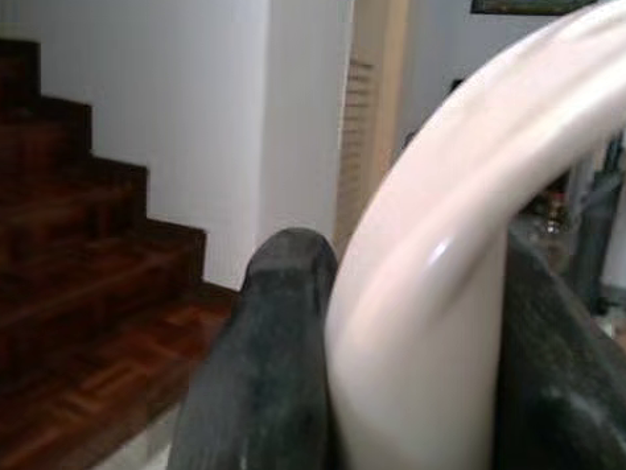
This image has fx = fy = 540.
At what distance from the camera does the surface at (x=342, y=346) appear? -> Estimated at 6.4 centimeters.
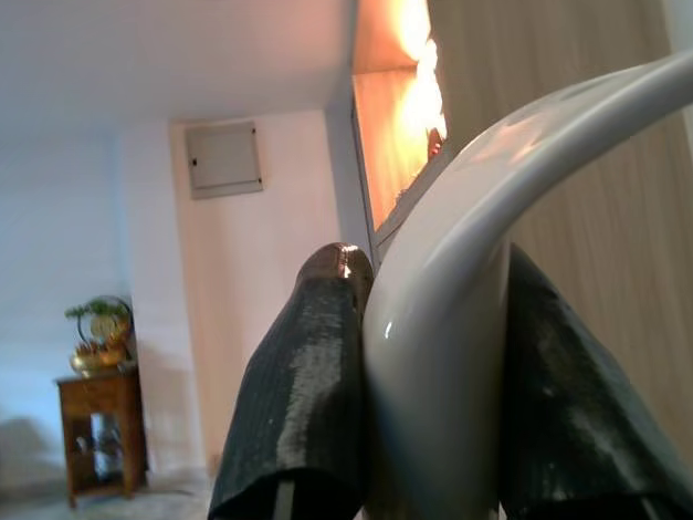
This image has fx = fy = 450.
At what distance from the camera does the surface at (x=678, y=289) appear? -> Estimated at 81.8 centimeters.
